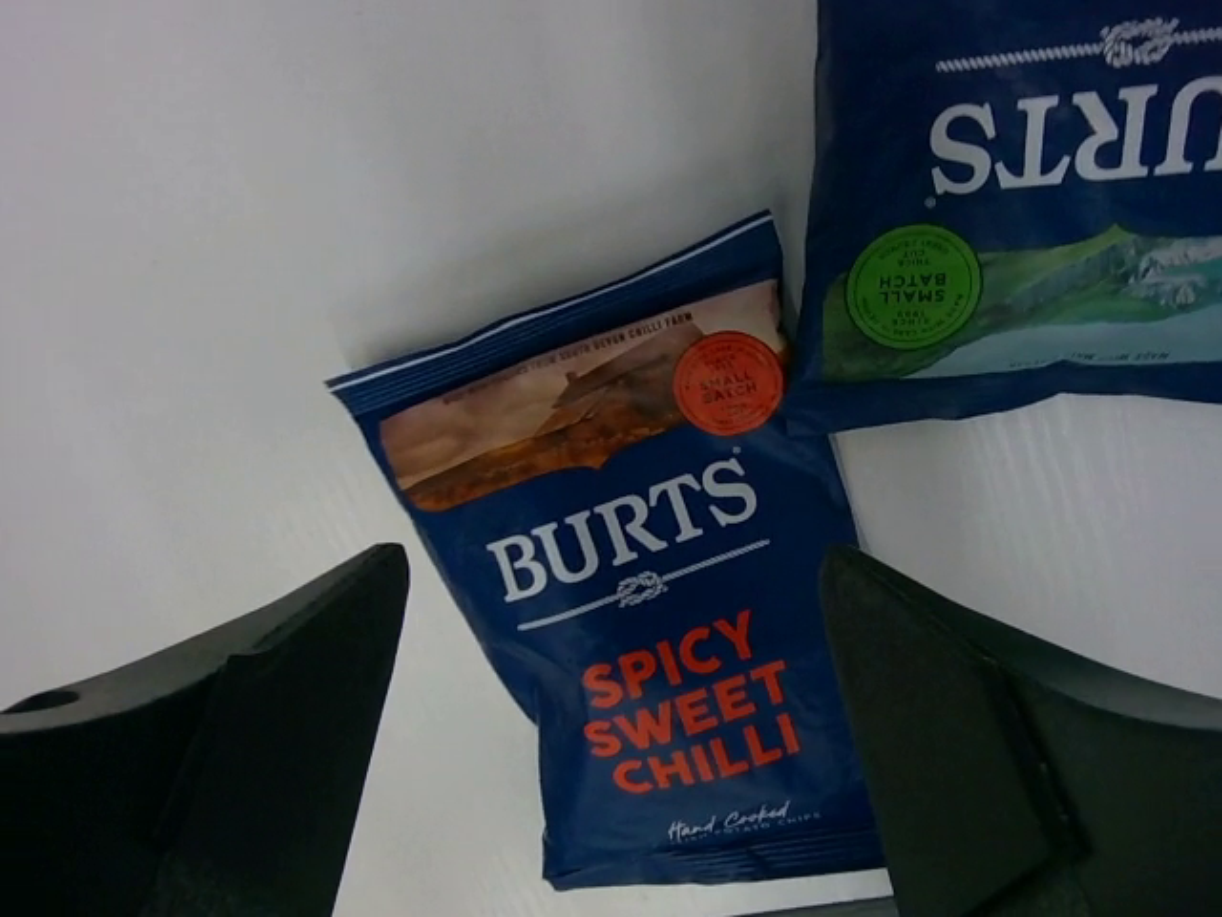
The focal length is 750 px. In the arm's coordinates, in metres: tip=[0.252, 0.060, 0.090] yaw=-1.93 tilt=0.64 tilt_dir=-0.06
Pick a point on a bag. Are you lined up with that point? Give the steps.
Bag: pixel (625, 516)
Spot straight below the gripper: (662, 478)
Error right in the image ≈ -0.010 m
Error up in the image ≈ -0.011 m
Image right, in the arm's axes = (cos(yaw), sin(yaw)) = (cos(-1.93), sin(-1.93)) = (-0.352, -0.936)
Image up, in the arm's axes = (-sin(yaw), cos(yaw)) = (0.936, -0.352)
Move = error right × image right + error up × image up = -0.010 × (-0.352, -0.936) + (-0.011) × (0.936, -0.352) = (-0.007, 0.013) m
Goal = tip + move = (0.252, 0.060) + (-0.007, 0.013) = (0.245, 0.073) m
Length of the move = √((-0.007)² + 0.013²) = 0.015 m
Lined up (within 0.02 m)? 0.015 < 0.02, so yes
